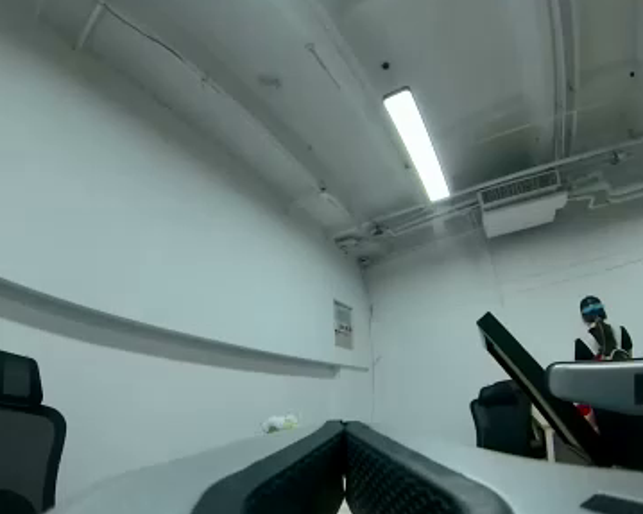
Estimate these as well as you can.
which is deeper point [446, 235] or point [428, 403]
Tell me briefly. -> The farther one is point [446, 235].
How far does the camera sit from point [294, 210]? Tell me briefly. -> It's roughly 2.93 metres from the lens.
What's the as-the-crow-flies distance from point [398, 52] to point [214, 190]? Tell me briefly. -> Around 1.80 metres.
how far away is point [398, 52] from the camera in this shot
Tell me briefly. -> 1.84 metres or so.
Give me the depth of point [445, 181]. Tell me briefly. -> Maybe 2.20 metres.
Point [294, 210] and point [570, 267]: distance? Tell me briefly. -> They're about 3.26 metres apart.
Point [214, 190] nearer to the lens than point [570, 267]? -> yes
